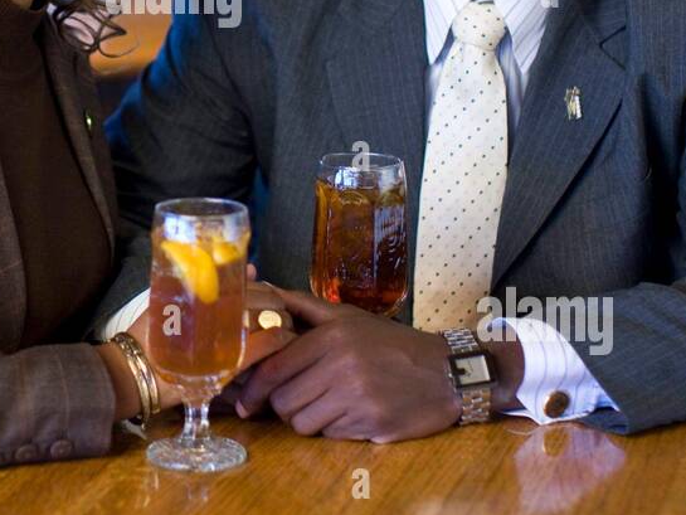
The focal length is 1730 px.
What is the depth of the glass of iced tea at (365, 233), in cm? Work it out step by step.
Opposite edges: (366, 151), (358, 308)
True span ≈ 14.1 cm
Apparent span = √((366 − 358)² + (308 − 151)²) = 157 px
Distance from the camera = focal length × true span ÷ apparent span = 1730 × 14.1 ÷ 157 = 155.4 cm
